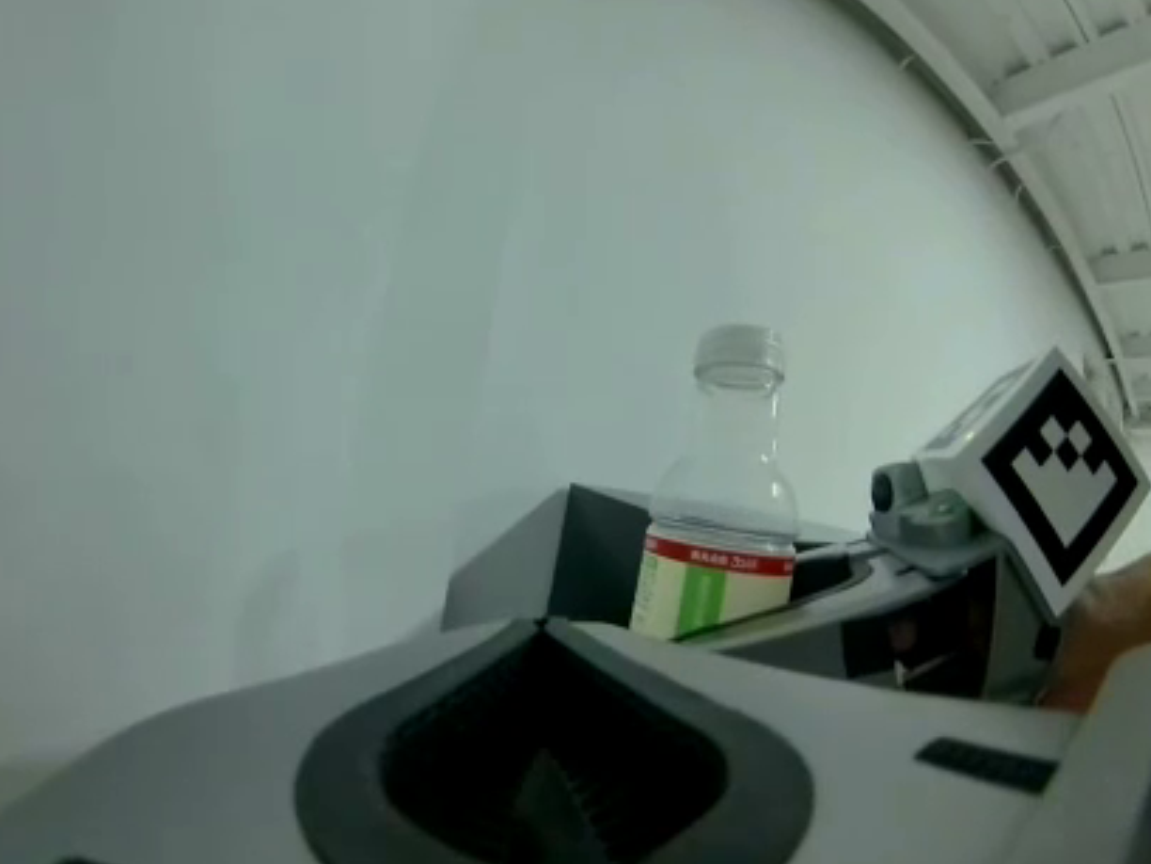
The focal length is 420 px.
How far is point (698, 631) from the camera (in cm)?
14.7
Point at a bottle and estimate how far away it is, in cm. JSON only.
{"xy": [726, 515], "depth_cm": 15.6}
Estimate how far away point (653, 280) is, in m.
0.703
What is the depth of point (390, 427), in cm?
52.8
